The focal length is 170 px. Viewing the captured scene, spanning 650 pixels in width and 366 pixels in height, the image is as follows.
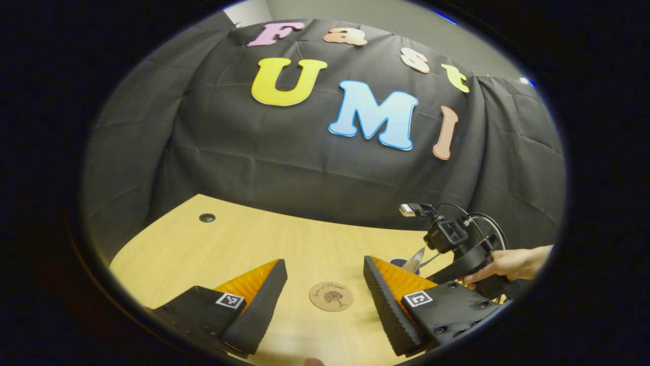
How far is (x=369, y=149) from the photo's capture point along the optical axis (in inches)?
30.09

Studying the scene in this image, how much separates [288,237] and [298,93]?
72.9cm

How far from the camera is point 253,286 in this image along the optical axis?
84 millimetres

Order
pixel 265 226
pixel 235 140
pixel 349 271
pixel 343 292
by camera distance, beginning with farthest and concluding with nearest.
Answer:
1. pixel 235 140
2. pixel 265 226
3. pixel 349 271
4. pixel 343 292

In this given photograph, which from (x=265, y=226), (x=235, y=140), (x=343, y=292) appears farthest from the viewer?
(x=235, y=140)

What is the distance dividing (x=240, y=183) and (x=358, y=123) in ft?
2.213

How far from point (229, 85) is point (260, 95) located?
21.7cm

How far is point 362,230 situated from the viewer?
0.688 metres

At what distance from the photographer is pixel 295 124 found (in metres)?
0.705

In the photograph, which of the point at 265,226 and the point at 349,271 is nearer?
the point at 349,271

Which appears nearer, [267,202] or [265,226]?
[265,226]

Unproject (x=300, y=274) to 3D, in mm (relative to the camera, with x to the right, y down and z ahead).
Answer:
(-63, 246, 355)

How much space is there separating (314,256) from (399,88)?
3.315ft

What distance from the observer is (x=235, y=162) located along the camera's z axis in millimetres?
713

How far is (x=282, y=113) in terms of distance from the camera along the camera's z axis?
679 millimetres

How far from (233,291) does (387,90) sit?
39.38 inches

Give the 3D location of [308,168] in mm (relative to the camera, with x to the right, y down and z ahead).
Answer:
(-80, -109, 766)

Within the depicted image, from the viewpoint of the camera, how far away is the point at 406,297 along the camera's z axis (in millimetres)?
62

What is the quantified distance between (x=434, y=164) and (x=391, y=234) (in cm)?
50.4

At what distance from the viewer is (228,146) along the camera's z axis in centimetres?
68.4

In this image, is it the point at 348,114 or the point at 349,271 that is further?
the point at 348,114

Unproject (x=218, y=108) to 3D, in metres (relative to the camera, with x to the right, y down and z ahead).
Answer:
(-0.559, -0.474, 0.613)

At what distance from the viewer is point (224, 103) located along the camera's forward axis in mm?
613
